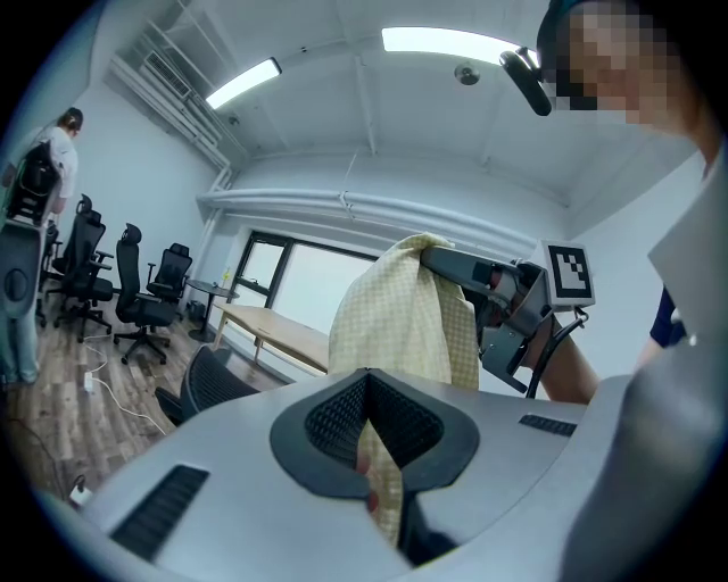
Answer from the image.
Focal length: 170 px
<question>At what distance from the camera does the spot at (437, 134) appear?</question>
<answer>1699 mm</answer>
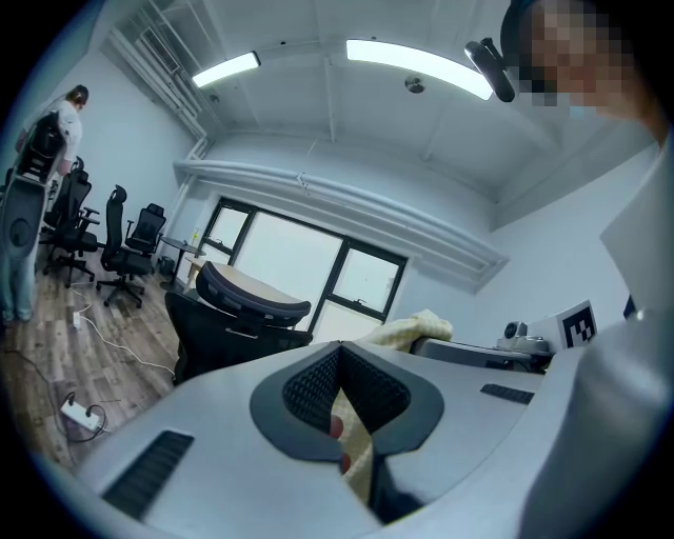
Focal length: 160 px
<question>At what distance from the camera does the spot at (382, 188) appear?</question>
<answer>2104 mm</answer>
